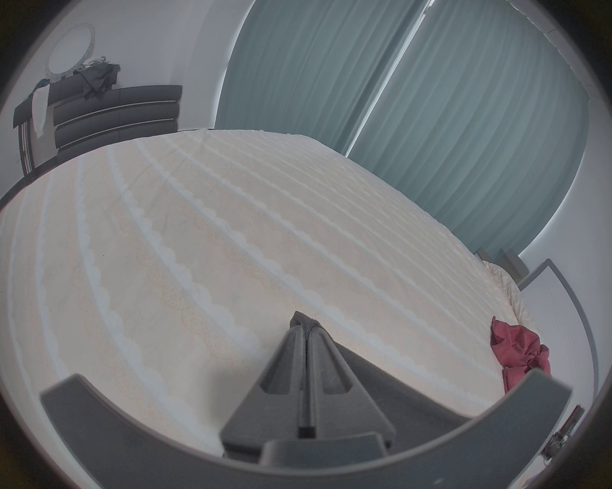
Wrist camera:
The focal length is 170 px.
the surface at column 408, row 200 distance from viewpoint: 33 in.
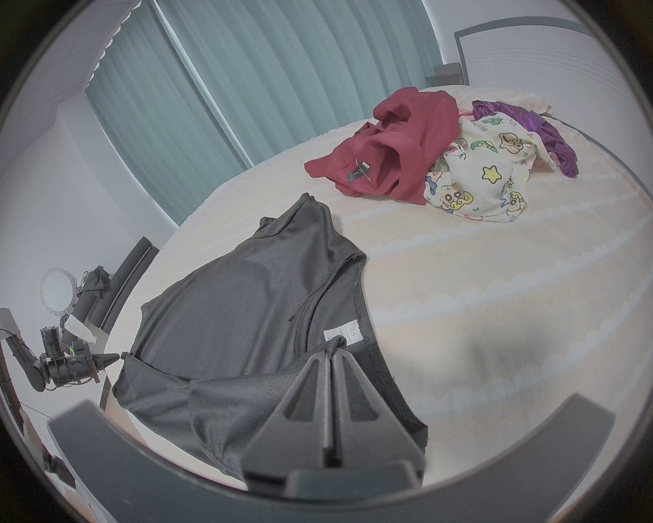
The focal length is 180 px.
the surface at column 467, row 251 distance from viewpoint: 6 in.
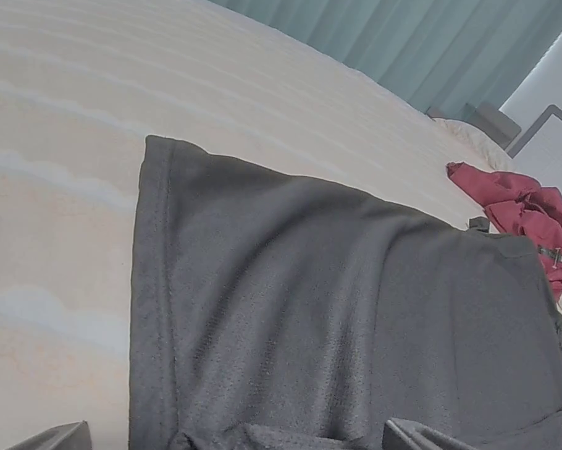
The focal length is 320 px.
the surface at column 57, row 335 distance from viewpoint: 4 in.
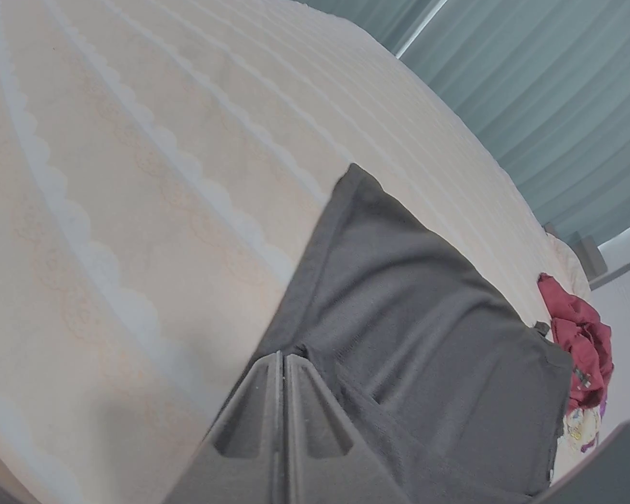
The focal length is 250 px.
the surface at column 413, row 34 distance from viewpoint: 43 in.
